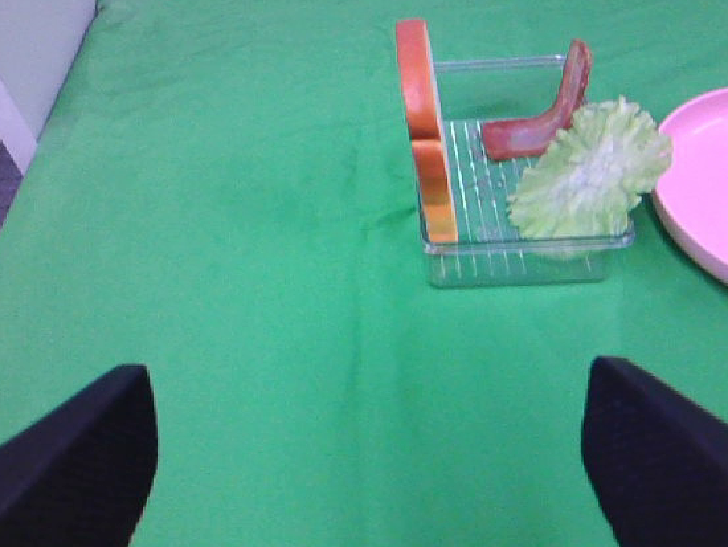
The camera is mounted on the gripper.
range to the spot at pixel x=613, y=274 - 0.444 metres
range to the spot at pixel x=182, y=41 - 0.640 metres
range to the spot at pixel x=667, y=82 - 0.565 metres
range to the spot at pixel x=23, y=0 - 0.557 metres
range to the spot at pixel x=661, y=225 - 0.467 metres
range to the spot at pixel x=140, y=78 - 0.607 metres
